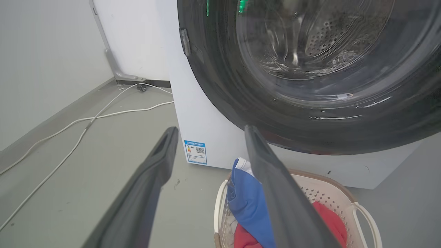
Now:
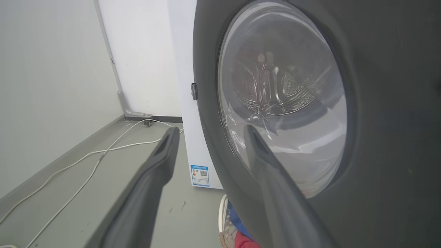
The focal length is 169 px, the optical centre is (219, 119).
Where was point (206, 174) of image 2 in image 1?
[203, 151]
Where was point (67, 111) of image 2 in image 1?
[41, 72]
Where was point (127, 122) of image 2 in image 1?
[119, 86]
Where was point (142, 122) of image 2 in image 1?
[135, 87]
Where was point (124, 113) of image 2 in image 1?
[115, 76]
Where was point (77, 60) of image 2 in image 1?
[48, 7]
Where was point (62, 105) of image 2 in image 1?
[35, 65]
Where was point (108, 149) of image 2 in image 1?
[96, 116]
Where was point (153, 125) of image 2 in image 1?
[147, 90]
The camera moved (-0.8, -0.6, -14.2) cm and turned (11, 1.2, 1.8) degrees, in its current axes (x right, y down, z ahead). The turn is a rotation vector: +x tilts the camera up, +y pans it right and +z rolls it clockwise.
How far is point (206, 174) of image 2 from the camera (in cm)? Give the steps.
Same point in image 1: (203, 151)
Lens distortion: small
Corrected for the turn = (203, 151) rotated by (-11, -1.2, -1.8) degrees = (200, 187)
Shift in y = 187 − 174 = 13 px
Pixels from centre = 187 − 119 = 68 px
Depth = (focal length × move down − pixels from centre × move ahead) / shift = (169 × (-0.6) − 68 × (-14.2)) / 13 = (-101.4 − (-965.6)) / 13 = 864.2 / 13 = 66.5 cm
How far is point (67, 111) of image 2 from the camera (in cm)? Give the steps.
Same point in image 1: (41, 72)
Lens distortion: too large to triangulate
Depth ≈ 85.9 cm
